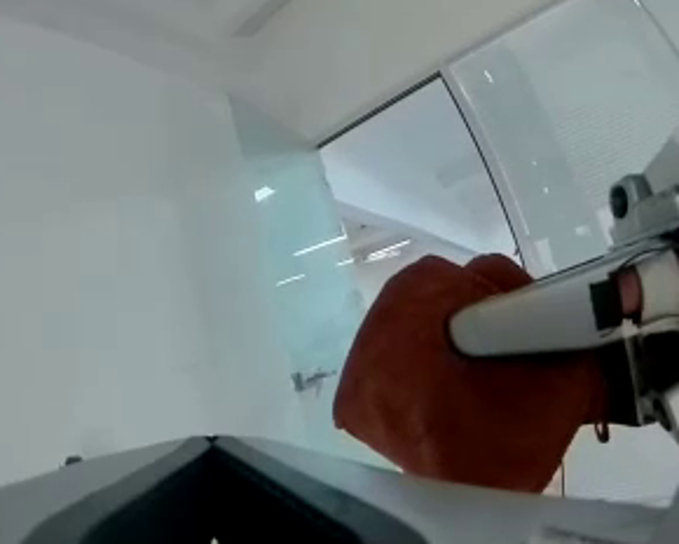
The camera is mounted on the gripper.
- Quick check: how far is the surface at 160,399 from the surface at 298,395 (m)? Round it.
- Approx. 0.7 m
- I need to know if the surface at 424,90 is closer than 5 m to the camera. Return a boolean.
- True
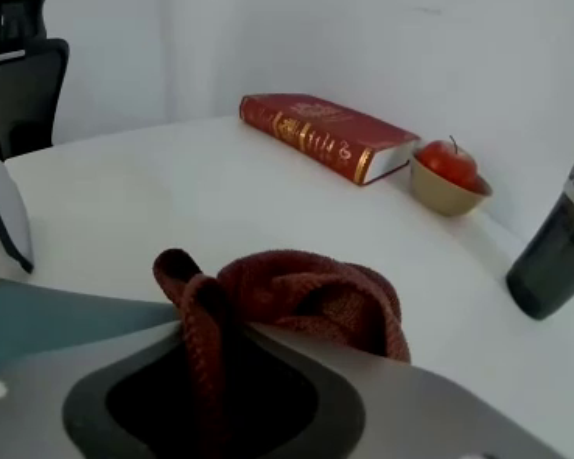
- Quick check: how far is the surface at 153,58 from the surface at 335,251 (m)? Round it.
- Approx. 1.4 m
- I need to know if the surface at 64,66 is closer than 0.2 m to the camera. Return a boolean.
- False
